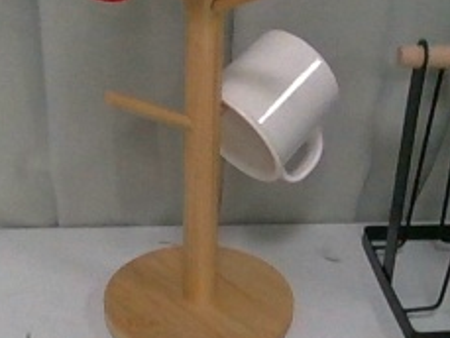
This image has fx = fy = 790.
1. Exchanging the wooden mug tree with the cup, does the wooden mug tree travel toward the image's right or left side?
right
2. A curtain is raised over the photo from its bottom edge. Which of the wooden mug tree or the cup gets covered first?
the wooden mug tree
3. Would nudging the wooden mug tree leftward in the camera's view give it more room from the cup?
yes
